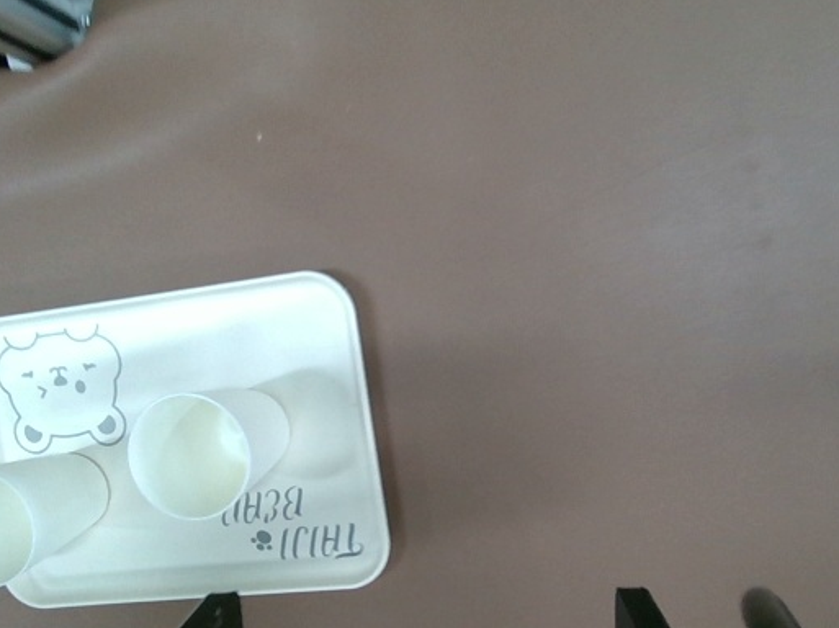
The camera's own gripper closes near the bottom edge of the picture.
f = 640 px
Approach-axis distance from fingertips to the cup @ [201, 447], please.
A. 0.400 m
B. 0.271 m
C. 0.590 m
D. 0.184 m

B

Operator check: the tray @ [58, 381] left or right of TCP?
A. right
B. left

B

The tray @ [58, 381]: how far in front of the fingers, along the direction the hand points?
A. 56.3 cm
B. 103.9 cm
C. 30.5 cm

C

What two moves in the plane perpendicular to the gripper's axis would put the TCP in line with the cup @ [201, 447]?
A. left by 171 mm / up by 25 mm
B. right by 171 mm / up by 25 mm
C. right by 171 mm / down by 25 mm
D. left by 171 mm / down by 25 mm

D

